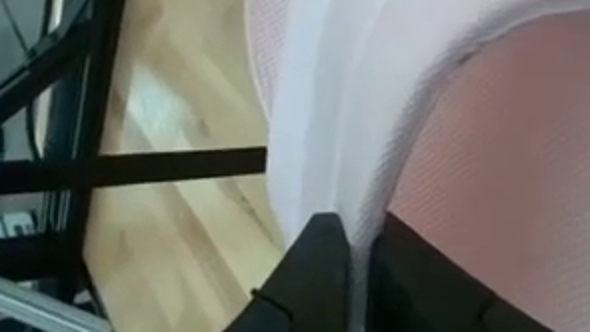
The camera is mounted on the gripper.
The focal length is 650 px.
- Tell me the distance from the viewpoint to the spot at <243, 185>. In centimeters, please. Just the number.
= 36
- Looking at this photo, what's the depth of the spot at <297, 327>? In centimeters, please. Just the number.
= 7
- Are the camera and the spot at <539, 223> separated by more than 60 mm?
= Yes.
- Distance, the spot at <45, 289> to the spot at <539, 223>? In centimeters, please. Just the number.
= 53
